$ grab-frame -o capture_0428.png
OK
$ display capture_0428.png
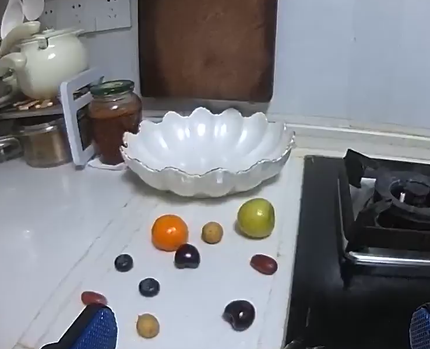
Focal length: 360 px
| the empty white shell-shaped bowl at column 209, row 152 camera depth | 27 inches. |
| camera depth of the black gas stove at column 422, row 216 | 15 inches. |
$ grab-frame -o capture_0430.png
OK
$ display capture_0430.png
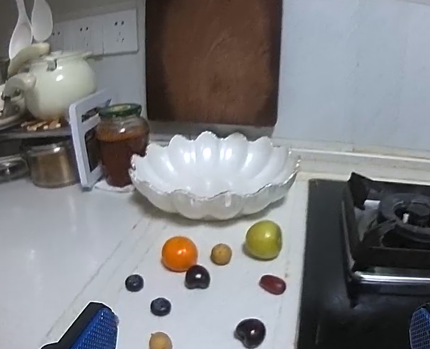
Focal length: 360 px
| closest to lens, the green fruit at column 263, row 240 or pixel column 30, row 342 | Pixel column 30, row 342. |
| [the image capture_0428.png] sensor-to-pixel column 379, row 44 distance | 23 inches. |
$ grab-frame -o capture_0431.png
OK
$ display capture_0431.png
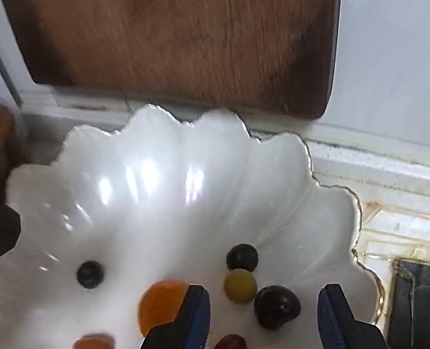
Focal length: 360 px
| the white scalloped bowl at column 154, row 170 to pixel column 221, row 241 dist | 3 inches. |
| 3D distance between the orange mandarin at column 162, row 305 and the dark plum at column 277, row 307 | 3 inches. |
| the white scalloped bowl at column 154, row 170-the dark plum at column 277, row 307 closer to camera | The dark plum. |
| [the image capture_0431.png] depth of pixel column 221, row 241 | 11 inches. |
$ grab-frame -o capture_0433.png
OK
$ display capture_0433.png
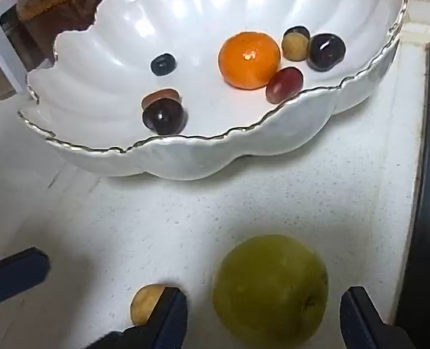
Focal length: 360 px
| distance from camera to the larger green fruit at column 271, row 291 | 5 inches. |
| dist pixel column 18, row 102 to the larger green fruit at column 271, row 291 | 17 inches. |
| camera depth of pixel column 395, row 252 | 6 inches. |
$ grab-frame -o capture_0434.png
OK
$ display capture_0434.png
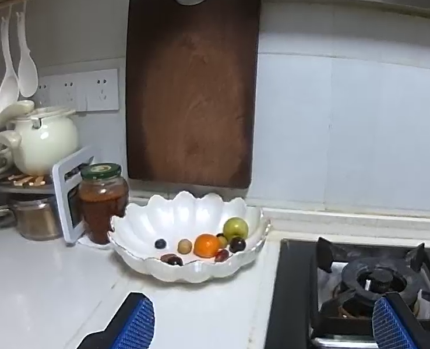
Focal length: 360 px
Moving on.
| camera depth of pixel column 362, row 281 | 19 inches. |
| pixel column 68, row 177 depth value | 27 inches. |
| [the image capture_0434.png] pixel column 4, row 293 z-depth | 20 inches. |
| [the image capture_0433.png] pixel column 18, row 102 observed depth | 16 inches. |
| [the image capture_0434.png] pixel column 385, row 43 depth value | 24 inches. |
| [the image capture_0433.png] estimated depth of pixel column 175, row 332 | 4 inches. |
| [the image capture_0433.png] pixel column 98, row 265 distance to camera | 8 inches. |
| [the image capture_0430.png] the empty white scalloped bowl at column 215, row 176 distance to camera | 27 inches. |
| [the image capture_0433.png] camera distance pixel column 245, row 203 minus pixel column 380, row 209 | 1 inch. |
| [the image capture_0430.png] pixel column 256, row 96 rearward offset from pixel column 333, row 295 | 12 inches. |
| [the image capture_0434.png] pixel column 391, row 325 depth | 4 inches. |
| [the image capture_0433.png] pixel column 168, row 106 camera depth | 9 inches. |
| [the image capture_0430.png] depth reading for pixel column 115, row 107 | 26 inches. |
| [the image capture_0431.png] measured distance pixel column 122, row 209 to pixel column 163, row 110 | 3 inches. |
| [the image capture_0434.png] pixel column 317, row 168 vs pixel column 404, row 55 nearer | Pixel column 404, row 55. |
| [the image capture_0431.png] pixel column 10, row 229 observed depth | 5 inches. |
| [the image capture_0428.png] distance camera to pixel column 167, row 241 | 17 inches. |
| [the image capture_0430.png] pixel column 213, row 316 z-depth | 14 inches. |
